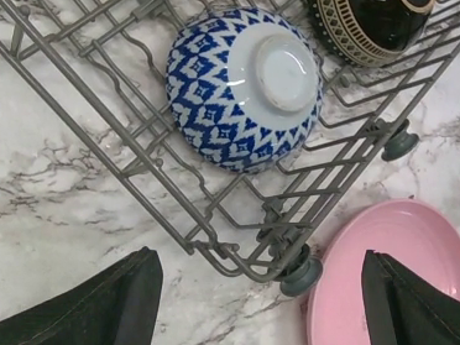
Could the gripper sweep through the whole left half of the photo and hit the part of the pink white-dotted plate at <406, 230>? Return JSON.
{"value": "no"}
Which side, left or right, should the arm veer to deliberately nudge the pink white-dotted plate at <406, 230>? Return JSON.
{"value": "right"}
